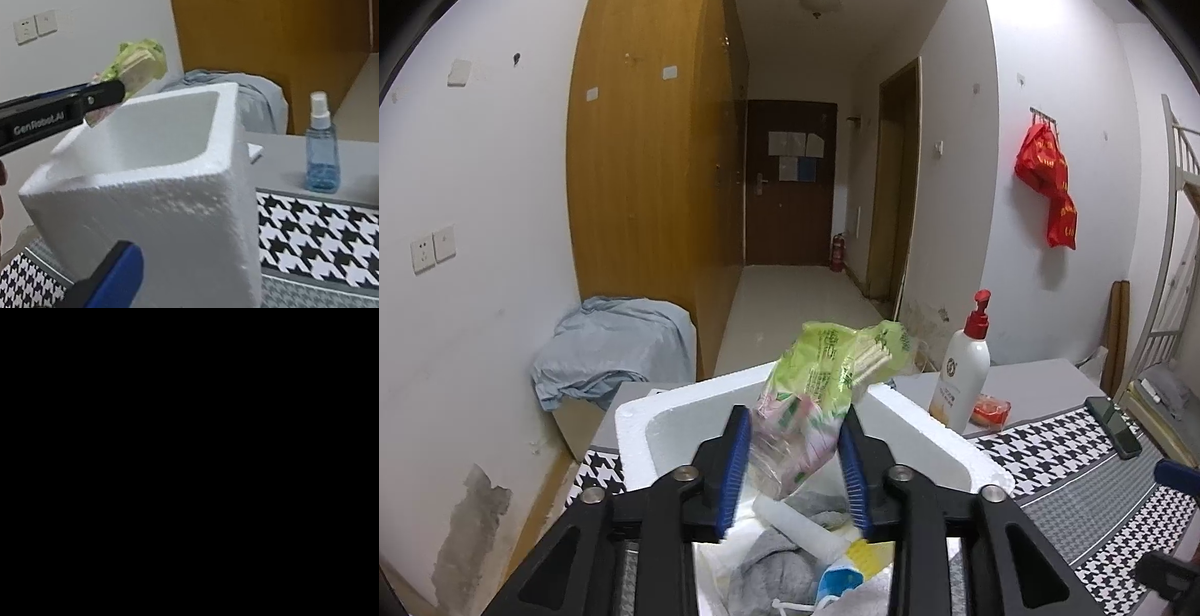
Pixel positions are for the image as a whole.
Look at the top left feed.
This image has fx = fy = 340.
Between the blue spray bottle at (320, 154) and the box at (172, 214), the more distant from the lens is the blue spray bottle.
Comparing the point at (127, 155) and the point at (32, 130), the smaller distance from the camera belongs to the point at (32, 130).
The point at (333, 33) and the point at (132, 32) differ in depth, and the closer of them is the point at (132, 32).
